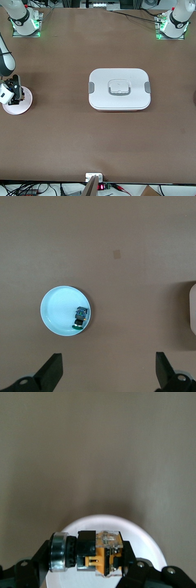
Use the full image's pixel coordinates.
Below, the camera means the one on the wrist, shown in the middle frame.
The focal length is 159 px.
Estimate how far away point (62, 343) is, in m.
0.608
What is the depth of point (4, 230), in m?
0.570
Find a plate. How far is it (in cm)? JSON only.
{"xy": [57, 310], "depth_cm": 59.0}
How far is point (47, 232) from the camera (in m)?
0.563
